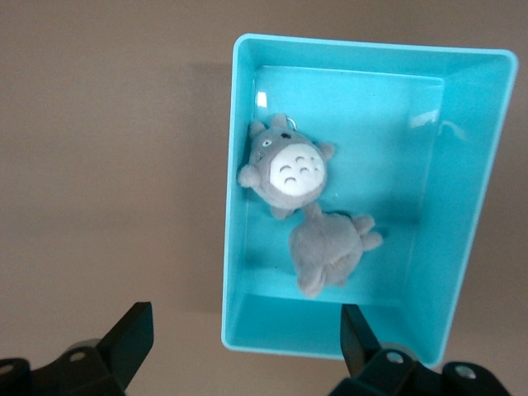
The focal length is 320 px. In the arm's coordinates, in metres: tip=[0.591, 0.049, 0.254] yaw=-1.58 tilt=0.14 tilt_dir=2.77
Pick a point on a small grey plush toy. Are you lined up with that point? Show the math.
Small grey plush toy: pixel (328, 243)
Going straight down, the gripper lands at: (268, 206)
Error right in the picture ≈ 0.069 m
Error up in the picture ≈ -0.028 m
Picture right, in the arm's axes = (cos(yaw), sin(yaw)) = (cos(-1.58), sin(-1.58)) = (-0.009, -1.000)
Picture up, in the arm's axes = (-sin(yaw), cos(yaw)) = (1.000, -0.009)
Move = error right * picture right + error up * picture up = 0.069 * (-0.009, -1.000) + (-0.028) * (1.000, -0.009) = (-0.029, -0.069) m
Target = tip + move = (0.591, 0.049) + (-0.029, -0.069) = (0.562, -0.020) m
Length of the move = sqrt((-0.029)^2 + (-0.069)^2) = 0.075 m
Lined up (within 0.02 m)? 0.075 >= 0.02, so no
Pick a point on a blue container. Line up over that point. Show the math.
Blue container: pixel (411, 115)
Going straight down, the gripper lands at: (268, 206)
Error right in the picture ≈ 0.172 m
Error up in the picture ≈ 0.110 m
Picture right, in the arm's axes = (cos(yaw), sin(yaw)) = (cos(-1.58), sin(-1.58)) = (-0.009, -1.000)
Picture up, in the arm's axes = (-sin(yaw), cos(yaw)) = (1.000, -0.009)
Move = error right * picture right + error up * picture up = 0.172 * (-0.009, -1.000) + 0.110 * (1.000, -0.009) = (0.108, -0.173) m
Target = tip + move = (0.591, 0.049) + (0.108, -0.173) = (0.699, -0.124) m
Length of the move = sqrt(0.108^2 + (-0.173)^2) = 0.204 m
Lined up already (within 0.02 m)? 0.204 >= 0.02, so no
